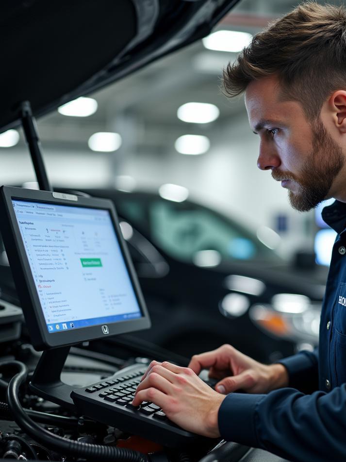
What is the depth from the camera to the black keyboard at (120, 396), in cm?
111.4
